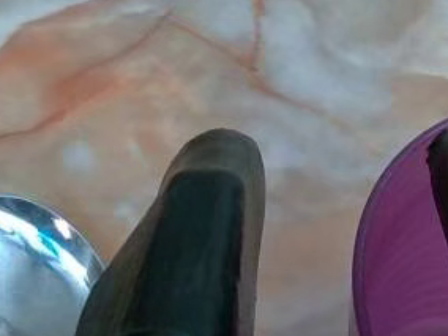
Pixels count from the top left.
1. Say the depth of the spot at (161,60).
Around 23.2 cm
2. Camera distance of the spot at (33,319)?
Around 15.5 cm
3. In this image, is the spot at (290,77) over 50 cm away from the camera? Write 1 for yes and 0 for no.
0
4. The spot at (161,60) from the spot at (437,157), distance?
Around 14.6 cm
